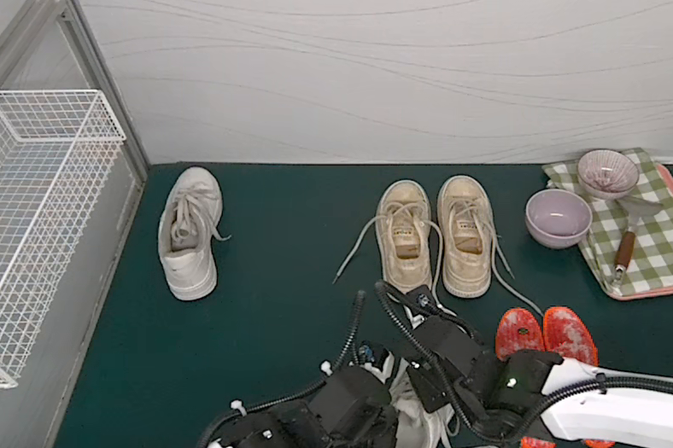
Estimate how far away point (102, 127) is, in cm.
77.4
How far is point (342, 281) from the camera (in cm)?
107.0
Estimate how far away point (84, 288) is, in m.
1.059
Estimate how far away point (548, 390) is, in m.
0.585
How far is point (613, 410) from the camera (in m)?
0.536
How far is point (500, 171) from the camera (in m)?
1.215
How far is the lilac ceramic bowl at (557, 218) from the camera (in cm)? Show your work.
Edge pixels: (521, 218), (593, 218)
Real size ≈ 12.5 cm
Apparent size = 593 - 521 = 72 px
Focal length ≈ 620 px
Distance = focal length × real size / apparent size = 620 × 12.5 / 72 = 107.6 cm
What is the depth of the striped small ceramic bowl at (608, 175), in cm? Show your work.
Edge pixels: (576, 175), (640, 175)
Real size ≈ 11.7 cm
Apparent size = 640 - 576 = 64 px
Distance = focal length × real size / apparent size = 620 × 11.7 / 64 = 113.3 cm
